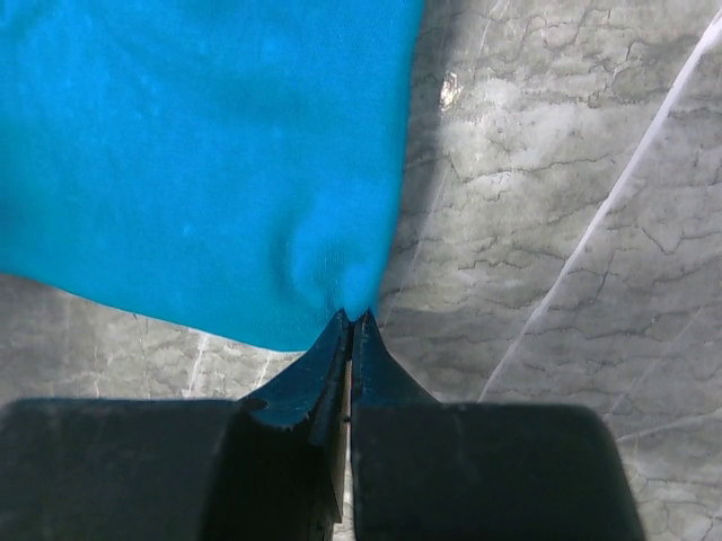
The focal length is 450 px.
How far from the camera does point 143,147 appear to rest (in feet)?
0.507

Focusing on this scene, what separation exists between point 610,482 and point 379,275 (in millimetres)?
112

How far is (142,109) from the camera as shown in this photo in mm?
150

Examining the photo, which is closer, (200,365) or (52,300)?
(200,365)

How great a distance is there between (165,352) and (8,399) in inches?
5.03

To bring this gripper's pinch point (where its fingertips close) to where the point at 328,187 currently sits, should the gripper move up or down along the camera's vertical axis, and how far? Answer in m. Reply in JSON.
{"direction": "up", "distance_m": 0.043}

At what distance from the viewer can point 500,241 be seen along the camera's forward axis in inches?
5.09

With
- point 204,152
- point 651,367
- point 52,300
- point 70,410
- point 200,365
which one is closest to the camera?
point 70,410

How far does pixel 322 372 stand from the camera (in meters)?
0.092

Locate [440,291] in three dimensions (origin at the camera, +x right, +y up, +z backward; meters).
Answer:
(0.022, -0.007, -0.140)

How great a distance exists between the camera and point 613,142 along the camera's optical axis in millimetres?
113

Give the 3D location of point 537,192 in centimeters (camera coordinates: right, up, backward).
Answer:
(4.6, 2.1, -12.2)

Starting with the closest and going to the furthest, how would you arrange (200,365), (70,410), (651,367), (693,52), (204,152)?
(70,410)
(693,52)
(651,367)
(204,152)
(200,365)

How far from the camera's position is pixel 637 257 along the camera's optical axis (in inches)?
4.65

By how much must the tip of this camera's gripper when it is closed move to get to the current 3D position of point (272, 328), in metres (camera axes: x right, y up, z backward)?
(-0.030, -0.003, -0.010)

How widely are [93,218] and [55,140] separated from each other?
3.2 centimetres

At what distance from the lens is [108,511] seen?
2.9 cm

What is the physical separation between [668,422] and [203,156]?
16.6 centimetres

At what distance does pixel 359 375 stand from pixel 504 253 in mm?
63

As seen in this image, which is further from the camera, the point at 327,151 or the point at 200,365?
the point at 200,365

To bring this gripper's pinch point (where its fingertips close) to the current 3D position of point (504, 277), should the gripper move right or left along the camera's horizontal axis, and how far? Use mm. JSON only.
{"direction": "right", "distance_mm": 45}

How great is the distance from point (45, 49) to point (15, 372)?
0.556 feet

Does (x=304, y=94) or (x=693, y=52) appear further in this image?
(x=304, y=94)

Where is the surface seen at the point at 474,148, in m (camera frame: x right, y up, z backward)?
(0.029, 0.034, -0.124)

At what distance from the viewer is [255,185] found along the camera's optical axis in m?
0.144

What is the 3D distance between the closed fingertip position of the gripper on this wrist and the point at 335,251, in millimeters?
26

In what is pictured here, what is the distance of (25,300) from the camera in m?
0.212
